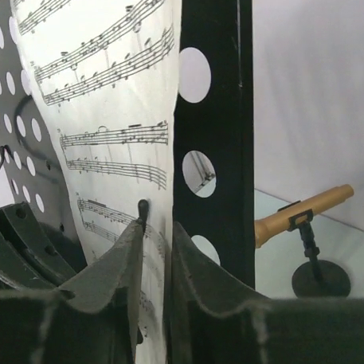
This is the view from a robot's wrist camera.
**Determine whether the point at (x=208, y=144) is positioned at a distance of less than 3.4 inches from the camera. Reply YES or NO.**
NO

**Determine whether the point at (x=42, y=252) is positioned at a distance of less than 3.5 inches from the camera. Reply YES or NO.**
NO

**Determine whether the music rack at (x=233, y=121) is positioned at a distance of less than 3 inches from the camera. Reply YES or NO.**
NO

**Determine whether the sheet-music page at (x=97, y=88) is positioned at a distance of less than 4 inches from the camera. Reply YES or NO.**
NO

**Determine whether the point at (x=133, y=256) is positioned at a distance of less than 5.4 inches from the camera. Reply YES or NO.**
YES

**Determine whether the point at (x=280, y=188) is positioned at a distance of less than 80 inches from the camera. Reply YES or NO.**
YES

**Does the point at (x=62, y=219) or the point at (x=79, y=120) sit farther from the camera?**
The point at (x=62, y=219)

